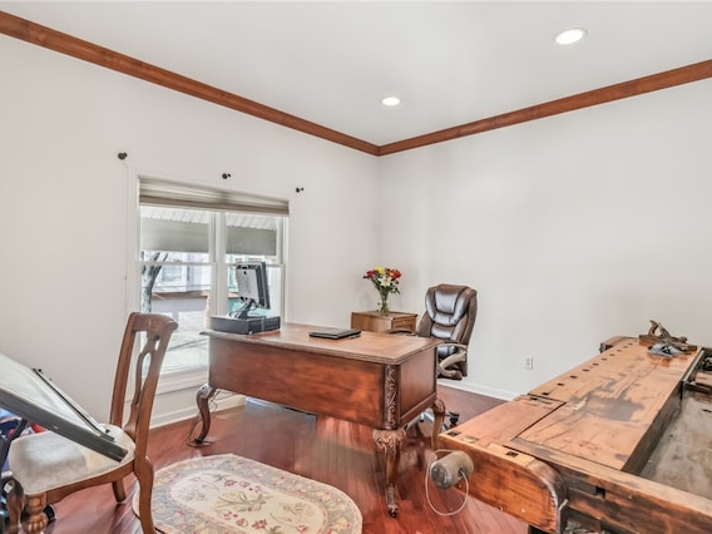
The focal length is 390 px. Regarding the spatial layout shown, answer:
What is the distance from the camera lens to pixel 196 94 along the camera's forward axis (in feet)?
10.3

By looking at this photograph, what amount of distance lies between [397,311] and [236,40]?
3.18 metres

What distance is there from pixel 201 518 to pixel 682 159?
12.7 ft

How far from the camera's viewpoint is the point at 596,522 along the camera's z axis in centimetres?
75

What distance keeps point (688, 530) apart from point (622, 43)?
2.90 m

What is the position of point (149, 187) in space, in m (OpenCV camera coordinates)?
(-1.55, -0.60, 2.91)

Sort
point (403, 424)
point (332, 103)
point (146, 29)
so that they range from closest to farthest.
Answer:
point (403, 424) < point (146, 29) < point (332, 103)

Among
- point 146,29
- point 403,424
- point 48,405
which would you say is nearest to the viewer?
point 48,405

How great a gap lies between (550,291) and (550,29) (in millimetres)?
2077

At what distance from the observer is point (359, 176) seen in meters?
4.64

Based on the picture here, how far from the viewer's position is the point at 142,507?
1617 mm

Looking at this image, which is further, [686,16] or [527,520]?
[686,16]

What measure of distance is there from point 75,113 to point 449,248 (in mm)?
3395

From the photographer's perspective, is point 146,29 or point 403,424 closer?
point 403,424

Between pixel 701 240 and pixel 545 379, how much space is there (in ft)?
5.17

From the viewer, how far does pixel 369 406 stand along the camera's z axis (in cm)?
201

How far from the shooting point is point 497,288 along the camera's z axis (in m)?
3.88

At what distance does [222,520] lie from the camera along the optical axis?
1870 millimetres

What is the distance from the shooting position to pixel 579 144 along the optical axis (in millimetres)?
3385

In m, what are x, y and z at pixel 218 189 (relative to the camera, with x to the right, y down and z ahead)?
(-1.17, -0.65, 3.31)

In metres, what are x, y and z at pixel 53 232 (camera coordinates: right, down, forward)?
(-1.94, -0.22, 2.46)

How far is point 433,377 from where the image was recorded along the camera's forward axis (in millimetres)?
2422
